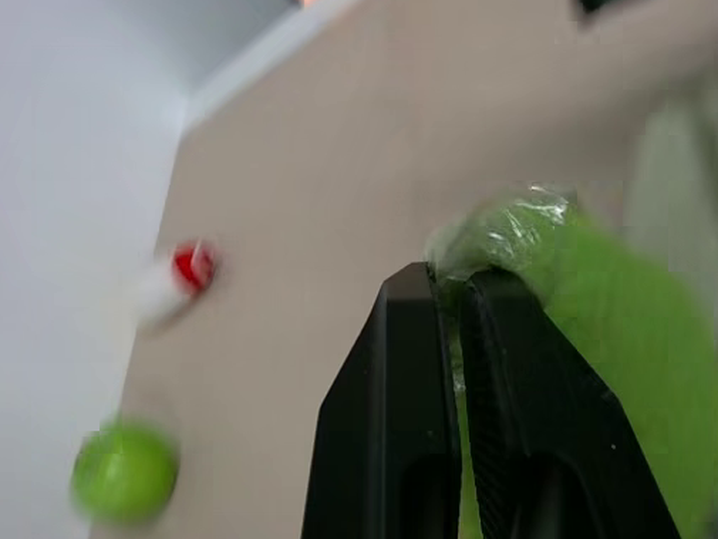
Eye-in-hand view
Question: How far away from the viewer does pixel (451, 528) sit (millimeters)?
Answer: Approximately 63mm.

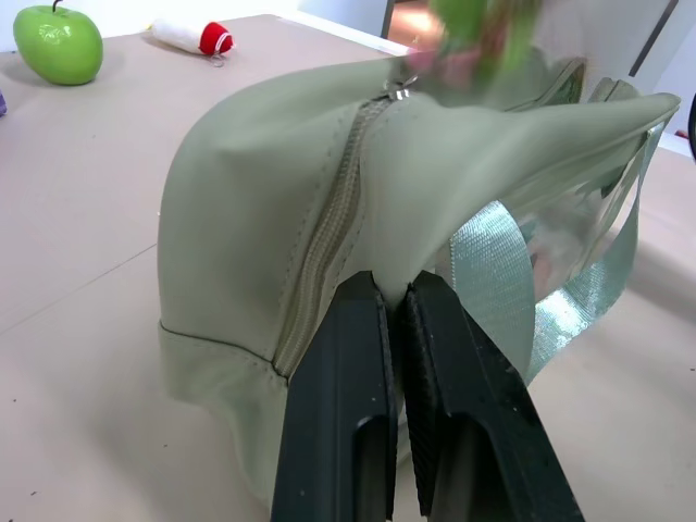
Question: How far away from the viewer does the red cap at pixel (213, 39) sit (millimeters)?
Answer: Approximately 537mm.

